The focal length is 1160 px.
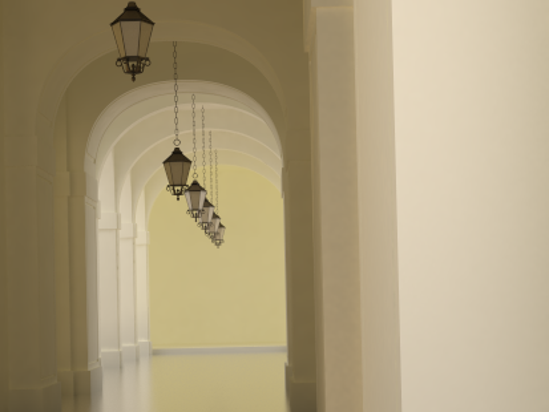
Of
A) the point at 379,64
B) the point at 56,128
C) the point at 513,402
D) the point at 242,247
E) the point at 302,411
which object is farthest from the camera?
the point at 242,247

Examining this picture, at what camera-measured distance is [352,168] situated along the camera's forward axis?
8017mm

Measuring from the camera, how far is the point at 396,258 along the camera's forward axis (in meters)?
3.50

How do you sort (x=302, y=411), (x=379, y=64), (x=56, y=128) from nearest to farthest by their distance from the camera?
(x=379, y=64), (x=302, y=411), (x=56, y=128)

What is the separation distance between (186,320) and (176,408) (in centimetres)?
2562

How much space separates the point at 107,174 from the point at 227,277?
13.7 metres

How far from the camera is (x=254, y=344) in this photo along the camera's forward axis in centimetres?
3949

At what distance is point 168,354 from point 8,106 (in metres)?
21.6

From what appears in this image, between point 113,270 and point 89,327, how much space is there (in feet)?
29.1

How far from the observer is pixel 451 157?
3494 mm

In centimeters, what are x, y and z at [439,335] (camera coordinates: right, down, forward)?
(49, 39, 345)

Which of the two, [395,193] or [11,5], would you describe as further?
[11,5]

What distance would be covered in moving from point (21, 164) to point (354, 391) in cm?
973

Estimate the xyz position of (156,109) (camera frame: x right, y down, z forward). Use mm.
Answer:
(-2668, -2156, 26450)

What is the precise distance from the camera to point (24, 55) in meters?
16.7

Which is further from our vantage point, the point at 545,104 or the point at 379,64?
the point at 379,64

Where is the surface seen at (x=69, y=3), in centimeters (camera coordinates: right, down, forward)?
(-291, -286, 1674)

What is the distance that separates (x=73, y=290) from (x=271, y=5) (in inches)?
275

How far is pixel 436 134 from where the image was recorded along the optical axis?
3499mm

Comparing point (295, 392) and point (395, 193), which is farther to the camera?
point (295, 392)

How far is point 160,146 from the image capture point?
34107 millimetres

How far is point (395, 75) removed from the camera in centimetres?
351

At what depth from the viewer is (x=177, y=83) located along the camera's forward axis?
21499 millimetres
